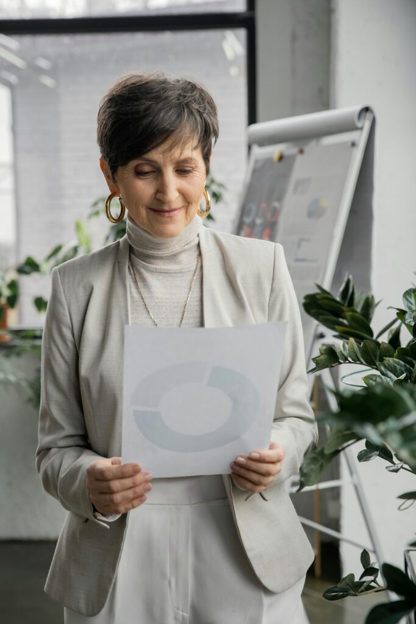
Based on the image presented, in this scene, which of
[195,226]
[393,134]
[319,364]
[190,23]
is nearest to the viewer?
[319,364]

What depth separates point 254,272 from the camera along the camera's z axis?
3.69ft

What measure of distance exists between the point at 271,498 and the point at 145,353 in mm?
392

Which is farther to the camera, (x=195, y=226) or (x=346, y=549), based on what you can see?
(x=346, y=549)

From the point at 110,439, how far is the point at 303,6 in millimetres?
2607

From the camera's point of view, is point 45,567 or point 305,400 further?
point 45,567

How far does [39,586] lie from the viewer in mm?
2854

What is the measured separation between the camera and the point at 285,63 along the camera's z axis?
121 inches

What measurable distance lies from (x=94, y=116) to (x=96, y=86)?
0.15 meters

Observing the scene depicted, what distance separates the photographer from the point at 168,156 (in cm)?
101

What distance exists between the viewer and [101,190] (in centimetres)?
341

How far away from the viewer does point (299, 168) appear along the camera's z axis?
93.3 inches

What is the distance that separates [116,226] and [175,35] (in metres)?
1.14

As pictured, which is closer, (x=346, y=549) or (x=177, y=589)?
(x=177, y=589)

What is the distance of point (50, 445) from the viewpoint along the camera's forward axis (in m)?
1.08

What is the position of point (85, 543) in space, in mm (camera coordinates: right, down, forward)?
(-200, 377, 1062)

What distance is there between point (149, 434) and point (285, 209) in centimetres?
159

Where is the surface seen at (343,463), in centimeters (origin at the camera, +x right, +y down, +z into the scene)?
(57, 64, 275)

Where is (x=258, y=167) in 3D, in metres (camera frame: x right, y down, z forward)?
(0.20, -0.57, 2.55)

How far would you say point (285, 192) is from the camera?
2.39 m

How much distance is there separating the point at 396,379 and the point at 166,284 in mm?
457

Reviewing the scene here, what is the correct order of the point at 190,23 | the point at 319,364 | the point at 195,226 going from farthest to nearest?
the point at 190,23, the point at 195,226, the point at 319,364

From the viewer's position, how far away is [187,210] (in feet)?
3.51
